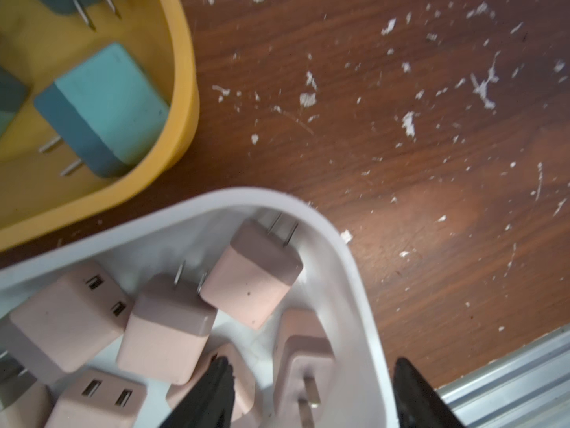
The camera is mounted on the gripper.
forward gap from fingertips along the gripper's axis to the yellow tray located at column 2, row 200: 64 millimeters
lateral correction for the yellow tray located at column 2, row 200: left
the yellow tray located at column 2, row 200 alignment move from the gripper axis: left by 159 millimeters, up by 31 millimeters
